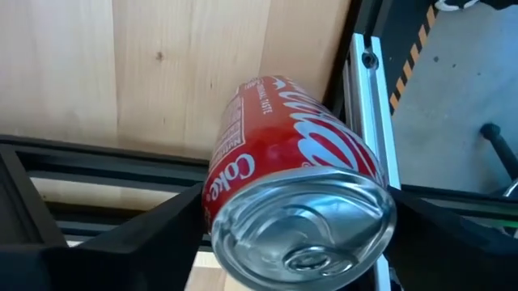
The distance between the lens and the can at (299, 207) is 7.8 cm.
